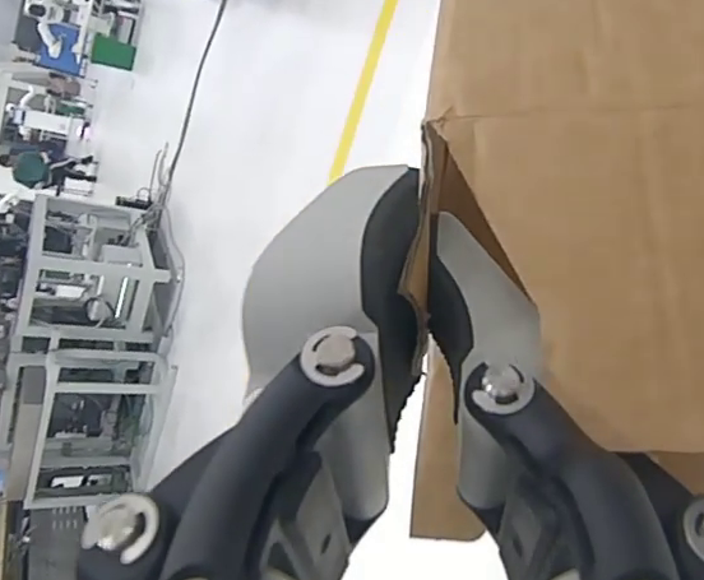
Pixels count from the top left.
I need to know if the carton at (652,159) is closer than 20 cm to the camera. yep
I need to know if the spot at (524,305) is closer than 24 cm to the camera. yep
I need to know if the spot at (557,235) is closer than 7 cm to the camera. nope
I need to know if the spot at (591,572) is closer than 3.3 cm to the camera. nope
